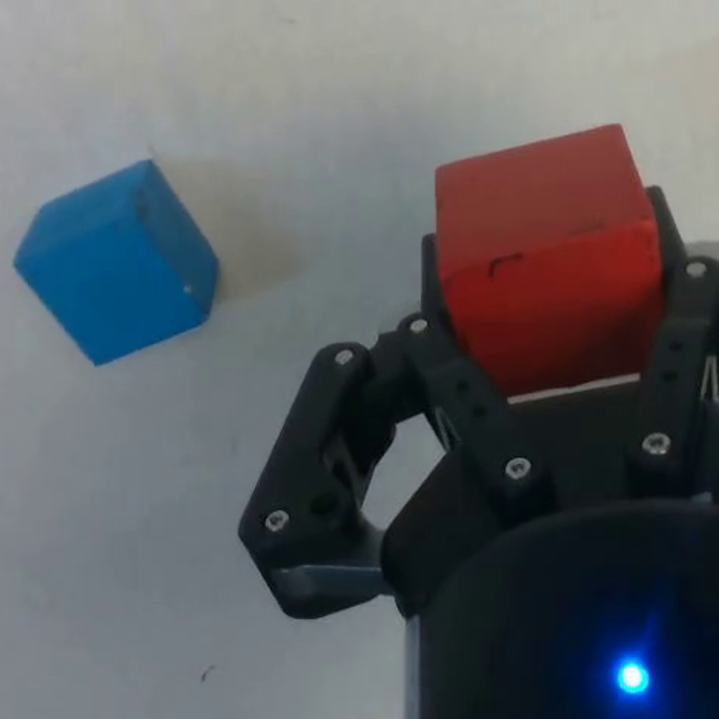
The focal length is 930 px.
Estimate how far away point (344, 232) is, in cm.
38.8
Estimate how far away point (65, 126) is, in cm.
35.2
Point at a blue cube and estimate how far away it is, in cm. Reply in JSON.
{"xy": [115, 261], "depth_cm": 33.2}
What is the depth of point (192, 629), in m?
0.517
